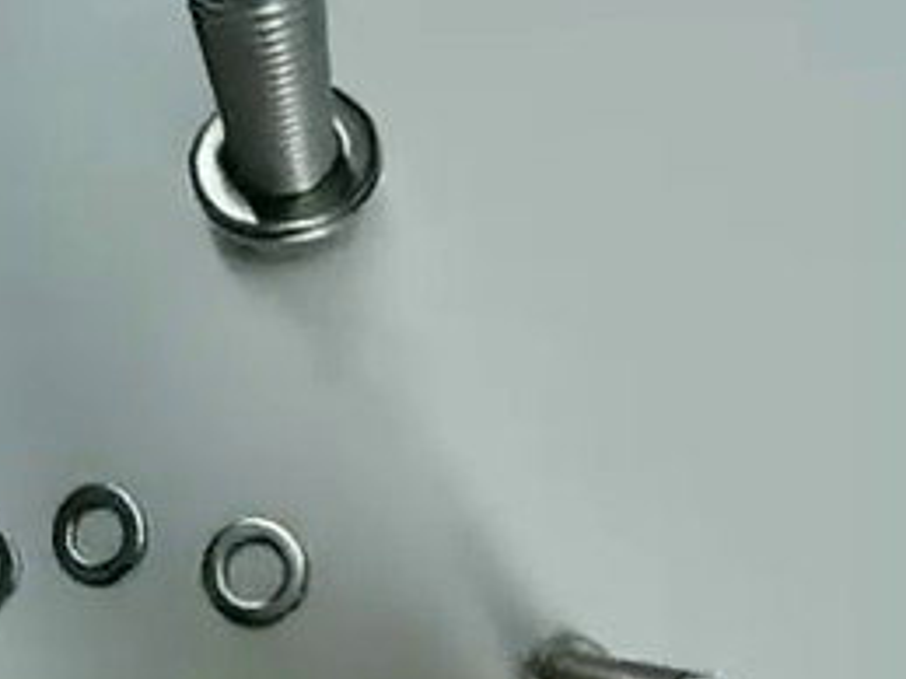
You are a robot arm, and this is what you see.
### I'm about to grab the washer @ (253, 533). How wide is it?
0.019 m

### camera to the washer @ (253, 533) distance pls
0.132 m

